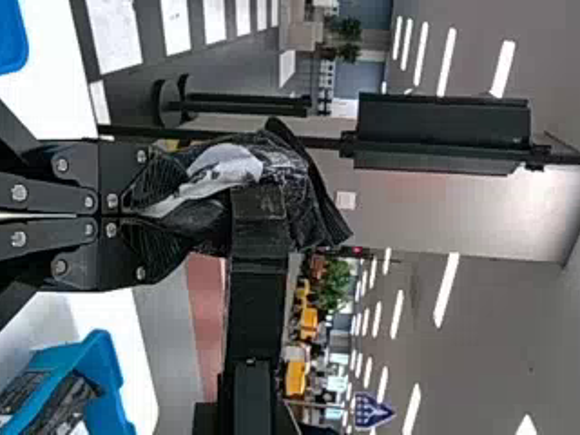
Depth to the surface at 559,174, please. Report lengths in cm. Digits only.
229.8
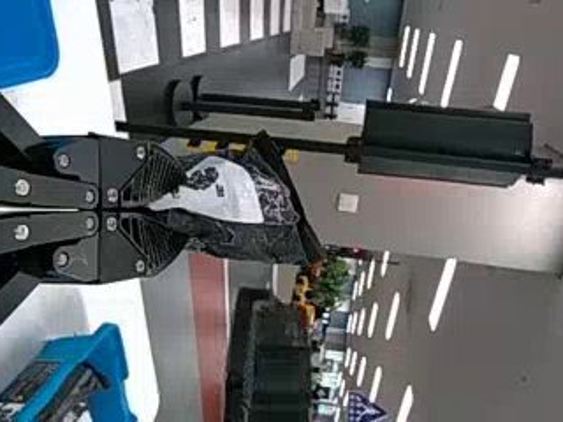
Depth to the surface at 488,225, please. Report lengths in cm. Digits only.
242.3
